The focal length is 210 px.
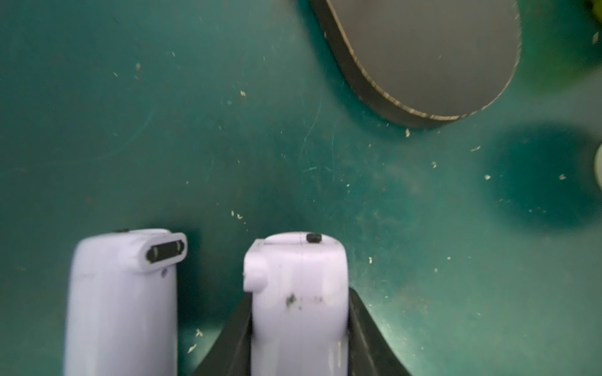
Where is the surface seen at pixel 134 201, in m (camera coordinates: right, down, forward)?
(-0.086, 0.010, 0.111)

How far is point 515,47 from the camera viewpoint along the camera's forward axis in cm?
13.1

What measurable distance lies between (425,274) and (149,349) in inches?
5.74

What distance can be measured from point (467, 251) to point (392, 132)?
86 mm

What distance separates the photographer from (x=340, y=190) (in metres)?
0.127

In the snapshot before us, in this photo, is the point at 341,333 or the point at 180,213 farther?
the point at 180,213

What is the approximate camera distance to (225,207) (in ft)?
0.384

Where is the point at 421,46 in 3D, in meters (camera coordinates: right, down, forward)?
(0.072, -0.073, 0.122)

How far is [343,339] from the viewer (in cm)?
7.6

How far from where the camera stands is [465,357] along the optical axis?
129 millimetres

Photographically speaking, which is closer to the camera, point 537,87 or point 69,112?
point 69,112

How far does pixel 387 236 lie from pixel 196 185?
0.114 m

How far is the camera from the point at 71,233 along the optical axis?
106 mm

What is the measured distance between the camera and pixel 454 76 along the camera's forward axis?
123mm

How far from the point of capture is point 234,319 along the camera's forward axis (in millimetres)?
78

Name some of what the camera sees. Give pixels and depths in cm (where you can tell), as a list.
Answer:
- lilac flashlight [298, 270]: 7.2 cm
- small black nub [313, 238]
- dark plug [164, 252]: 9.1 cm
- green mat [196, 129]: 11.8 cm

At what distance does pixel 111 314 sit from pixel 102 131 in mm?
86

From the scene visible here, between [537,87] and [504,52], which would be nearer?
[504,52]
